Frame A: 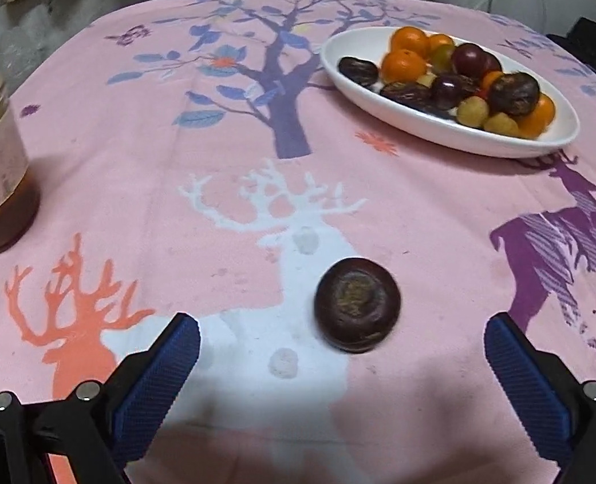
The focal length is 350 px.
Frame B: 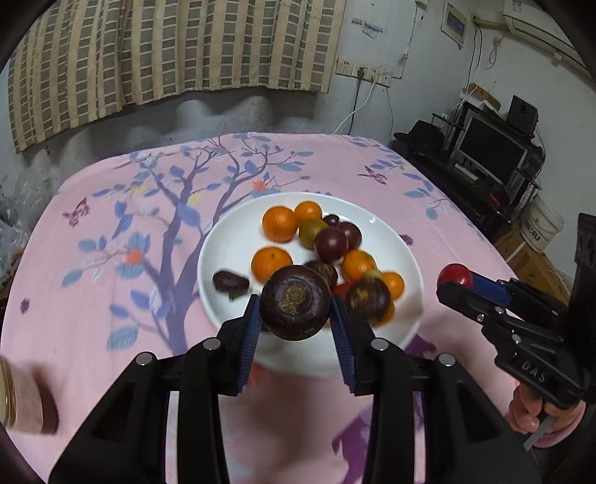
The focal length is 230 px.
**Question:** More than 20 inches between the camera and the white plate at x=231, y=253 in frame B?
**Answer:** nope

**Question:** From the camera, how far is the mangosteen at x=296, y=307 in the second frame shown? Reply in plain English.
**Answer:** Seen from the camera, the mangosteen at x=296, y=307 in the second frame shown lies at a depth of 4.2 inches.

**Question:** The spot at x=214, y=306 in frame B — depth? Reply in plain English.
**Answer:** In camera coordinates, the spot at x=214, y=306 in frame B has a depth of 7.7 inches.

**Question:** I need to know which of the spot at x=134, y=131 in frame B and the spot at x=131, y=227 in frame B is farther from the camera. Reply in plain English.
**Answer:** Between the spot at x=134, y=131 in frame B and the spot at x=131, y=227 in frame B, the greater distance from the camera belongs to the spot at x=134, y=131 in frame B.

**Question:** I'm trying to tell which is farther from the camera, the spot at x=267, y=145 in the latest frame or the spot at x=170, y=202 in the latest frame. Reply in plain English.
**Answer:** Of the two, the spot at x=267, y=145 in the latest frame and the spot at x=170, y=202 in the latest frame, the farther is the spot at x=267, y=145 in the latest frame.

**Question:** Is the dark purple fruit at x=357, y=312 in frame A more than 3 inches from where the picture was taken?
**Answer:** yep

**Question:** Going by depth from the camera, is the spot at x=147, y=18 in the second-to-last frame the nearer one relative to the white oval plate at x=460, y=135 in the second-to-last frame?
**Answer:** nope

